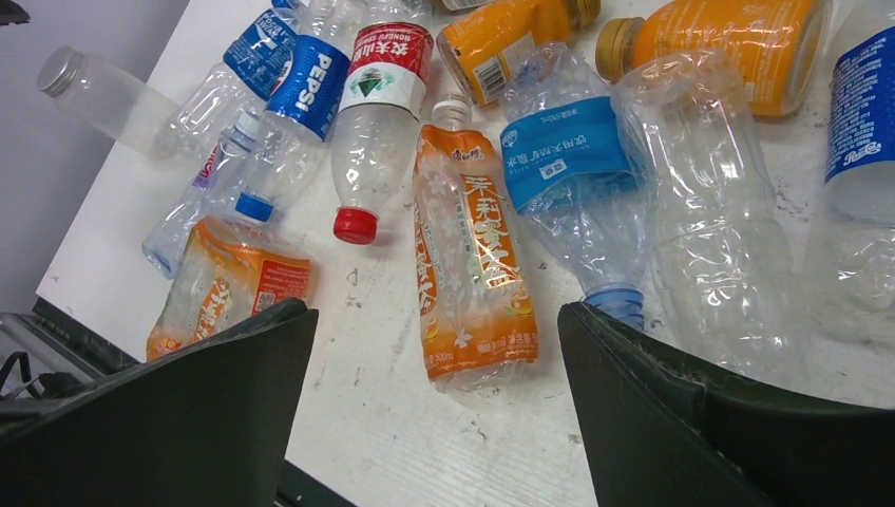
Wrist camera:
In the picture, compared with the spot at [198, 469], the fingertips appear higher.
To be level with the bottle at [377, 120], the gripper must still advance 219 millimetres.
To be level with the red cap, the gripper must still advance 153 millimetres.
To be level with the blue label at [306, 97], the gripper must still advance 281 millimetres.
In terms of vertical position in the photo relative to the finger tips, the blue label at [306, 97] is further up.
